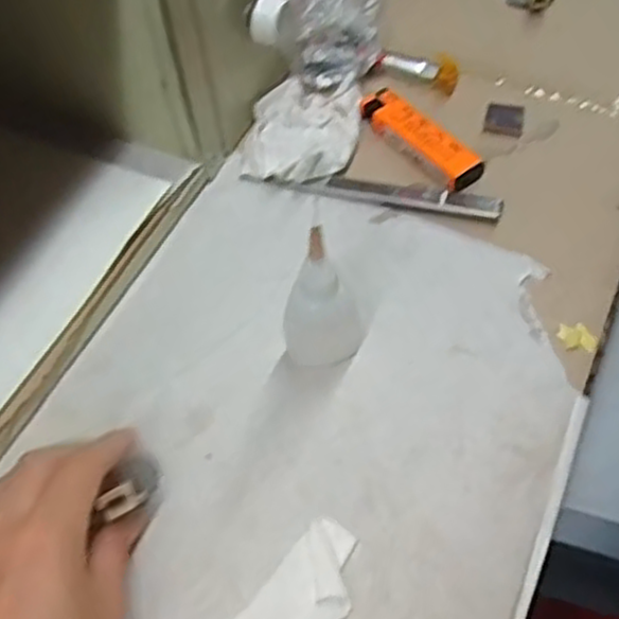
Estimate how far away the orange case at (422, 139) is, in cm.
44.5
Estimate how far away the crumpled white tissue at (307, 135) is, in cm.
45.1
